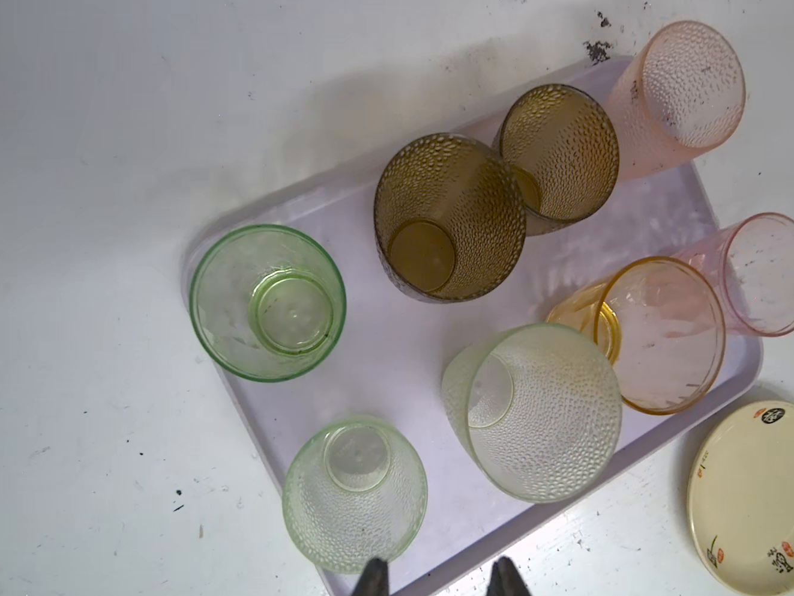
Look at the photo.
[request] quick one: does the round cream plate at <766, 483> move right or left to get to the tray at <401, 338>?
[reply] left
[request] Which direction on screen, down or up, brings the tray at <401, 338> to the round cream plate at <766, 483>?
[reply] down
